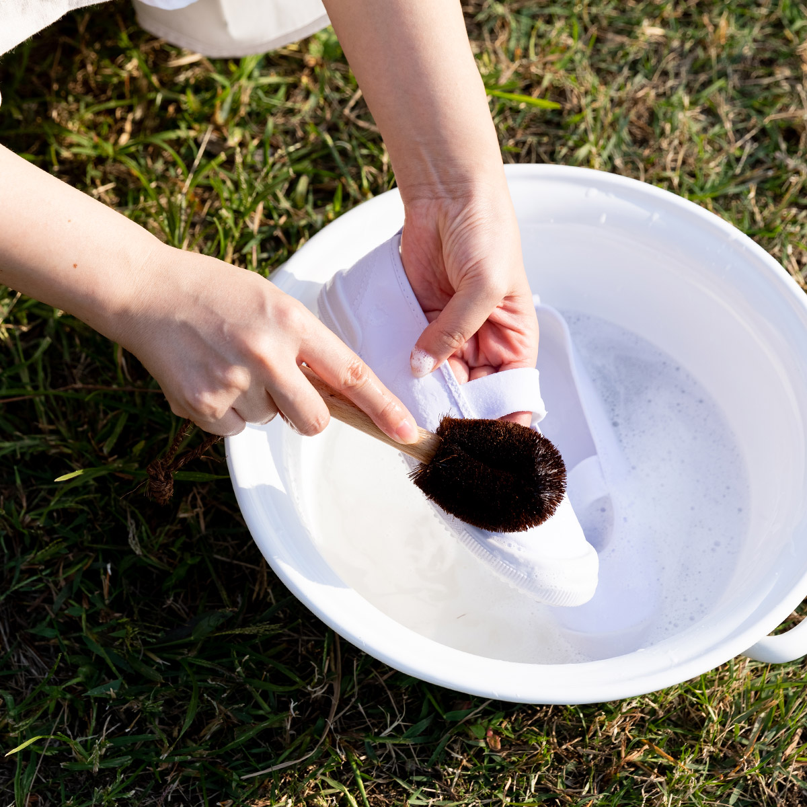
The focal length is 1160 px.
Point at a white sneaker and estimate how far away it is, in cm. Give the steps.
Location: (435, 395)
Edges: (354, 266), (580, 602)
Size in the image = √((580 − 354)² + (602 − 266)²) = 405 px
True size ≈ 23.1 cm
Distance = focal length × true size / size in the image = 1160 × 23.1 / 405 = 66.2 cm
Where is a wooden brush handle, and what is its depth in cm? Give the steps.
Location: (366, 424)
Edges: (300, 368), (432, 456)
Size in the image = √((432 − 300)² + (456 − 368)²) = 159 px
True size ≈ 8.4 cm
Distance = focal length × true size / size in the image = 1160 × 8.4 / 159 = 61.3 cm
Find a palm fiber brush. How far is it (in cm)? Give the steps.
Location: (475, 465)
Edges: (300, 368), (559, 501)
Size in the image = √((559 − 300)² + (501 − 368)²) = 291 px
True size ≈ 15.4 cm
Distance = focal length × true size / size in the image = 1160 × 15.4 / 291 = 61.4 cm
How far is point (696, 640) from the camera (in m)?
0.60
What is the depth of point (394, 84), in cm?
66.6
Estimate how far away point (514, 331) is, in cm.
70.8
